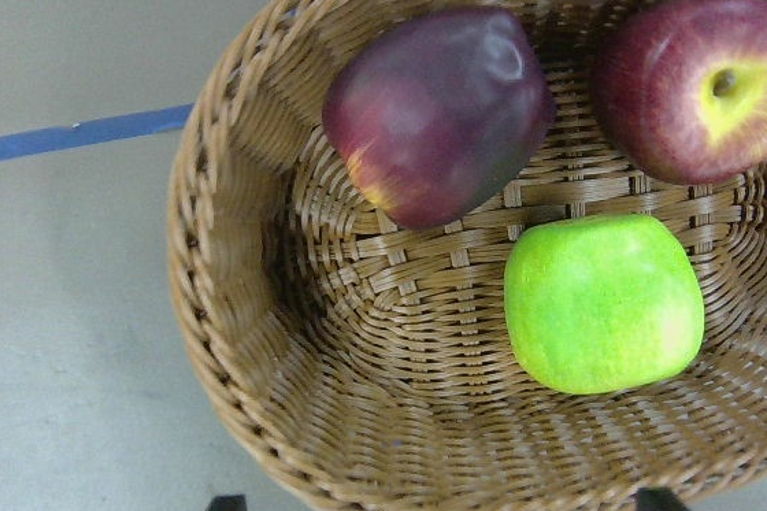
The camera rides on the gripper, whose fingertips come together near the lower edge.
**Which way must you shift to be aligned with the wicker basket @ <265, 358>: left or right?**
left

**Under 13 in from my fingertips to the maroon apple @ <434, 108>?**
yes

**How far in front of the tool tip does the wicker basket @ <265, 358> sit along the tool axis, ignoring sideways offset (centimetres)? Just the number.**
10.2

